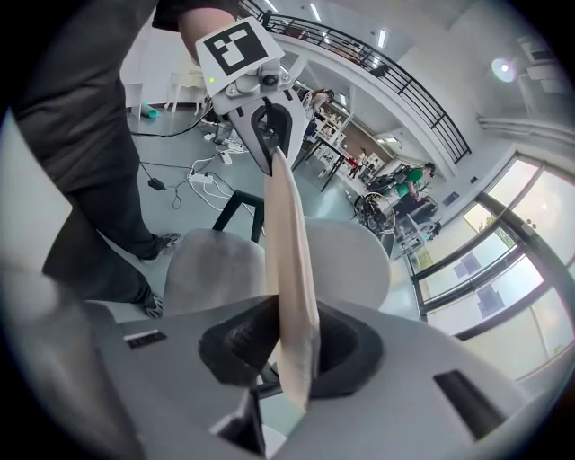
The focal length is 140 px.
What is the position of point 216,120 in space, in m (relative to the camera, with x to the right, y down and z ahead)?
(-1.419, -2.026, 1.992)

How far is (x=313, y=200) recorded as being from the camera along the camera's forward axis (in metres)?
2.048

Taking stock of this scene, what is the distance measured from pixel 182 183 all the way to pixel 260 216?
1079mm

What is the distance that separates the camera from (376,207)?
4.221 feet

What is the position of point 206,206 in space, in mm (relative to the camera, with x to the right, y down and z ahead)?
(-705, -177, 1019)

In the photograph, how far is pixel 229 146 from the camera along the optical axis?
5.657ft

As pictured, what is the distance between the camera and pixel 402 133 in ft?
10.094

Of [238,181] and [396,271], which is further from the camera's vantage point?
[396,271]

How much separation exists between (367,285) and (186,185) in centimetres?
144.0

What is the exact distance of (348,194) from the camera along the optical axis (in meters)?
3.266

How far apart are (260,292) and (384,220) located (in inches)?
52.43

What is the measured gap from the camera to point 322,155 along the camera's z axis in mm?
3998

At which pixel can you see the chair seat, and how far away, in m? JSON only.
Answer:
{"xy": [216, 265], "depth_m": 0.406}

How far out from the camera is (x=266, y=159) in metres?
0.169

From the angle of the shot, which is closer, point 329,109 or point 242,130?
point 242,130

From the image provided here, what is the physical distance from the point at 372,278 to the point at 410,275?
133.67 inches

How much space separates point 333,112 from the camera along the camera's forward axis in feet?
9.953

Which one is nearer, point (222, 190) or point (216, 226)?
point (216, 226)
